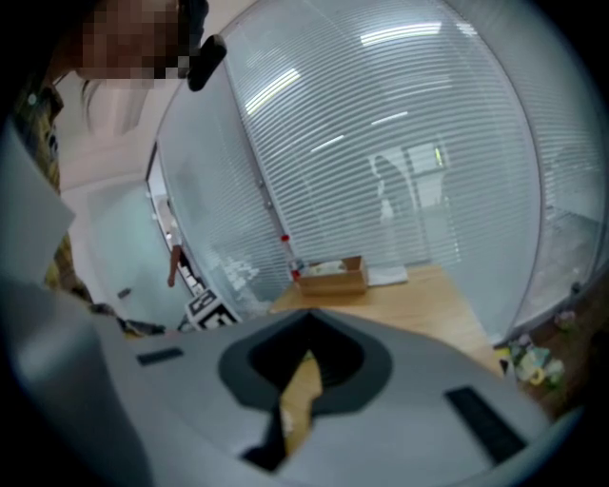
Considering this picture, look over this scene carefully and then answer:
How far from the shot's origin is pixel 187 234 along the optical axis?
3.482 feet

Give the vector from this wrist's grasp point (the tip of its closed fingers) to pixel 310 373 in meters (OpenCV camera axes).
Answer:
(0.016, 0.218, 0.126)

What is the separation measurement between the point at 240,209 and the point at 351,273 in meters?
0.616

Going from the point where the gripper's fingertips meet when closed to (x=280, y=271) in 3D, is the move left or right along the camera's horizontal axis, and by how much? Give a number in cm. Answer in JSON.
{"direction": "left", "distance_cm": 12.8}

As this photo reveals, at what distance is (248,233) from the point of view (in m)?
0.729

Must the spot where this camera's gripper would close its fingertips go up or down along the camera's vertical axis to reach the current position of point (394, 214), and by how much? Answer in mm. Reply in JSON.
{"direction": "up", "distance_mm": 139}

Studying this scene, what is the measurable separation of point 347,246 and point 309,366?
40.0 centimetres

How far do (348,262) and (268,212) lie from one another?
0.378 metres

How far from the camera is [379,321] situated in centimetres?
29.1

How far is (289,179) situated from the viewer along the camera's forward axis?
532mm

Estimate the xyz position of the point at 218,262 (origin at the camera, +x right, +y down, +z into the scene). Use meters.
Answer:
(-0.657, 0.157, 0.974)

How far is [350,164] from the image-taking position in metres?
0.423

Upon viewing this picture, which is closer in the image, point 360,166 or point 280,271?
point 360,166

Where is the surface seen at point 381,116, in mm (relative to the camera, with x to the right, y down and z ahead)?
(229, -382, 327)

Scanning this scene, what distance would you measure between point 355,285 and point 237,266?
2.518ft

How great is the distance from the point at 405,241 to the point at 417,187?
176mm

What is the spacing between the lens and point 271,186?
0.574 metres

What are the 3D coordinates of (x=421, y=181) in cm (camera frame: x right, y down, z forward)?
(34.8, -18.2, 34.8)

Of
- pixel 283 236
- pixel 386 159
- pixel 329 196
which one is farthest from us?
pixel 283 236

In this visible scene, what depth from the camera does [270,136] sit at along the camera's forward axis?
0.497 meters

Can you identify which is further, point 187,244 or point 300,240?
point 187,244

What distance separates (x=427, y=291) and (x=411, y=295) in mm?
46

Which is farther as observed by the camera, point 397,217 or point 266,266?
point 266,266

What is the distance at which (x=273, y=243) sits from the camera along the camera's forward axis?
0.682 meters

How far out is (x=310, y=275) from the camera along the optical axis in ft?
1.654

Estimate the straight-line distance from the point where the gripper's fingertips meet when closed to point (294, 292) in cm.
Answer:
48.7

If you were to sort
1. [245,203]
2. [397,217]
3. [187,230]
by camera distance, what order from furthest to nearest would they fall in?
[187,230], [245,203], [397,217]
